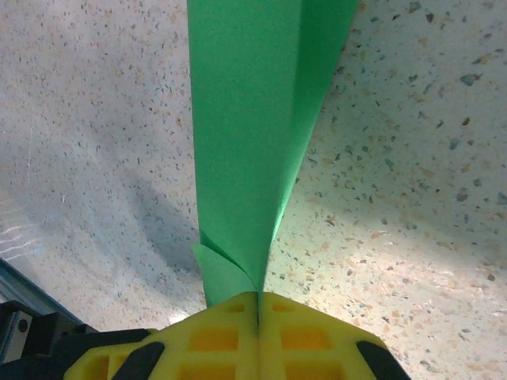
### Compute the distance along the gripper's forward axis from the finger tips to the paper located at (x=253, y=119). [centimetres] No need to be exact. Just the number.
6

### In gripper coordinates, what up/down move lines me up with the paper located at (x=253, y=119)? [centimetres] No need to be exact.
up: 4

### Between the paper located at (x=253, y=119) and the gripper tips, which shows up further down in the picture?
the gripper tips

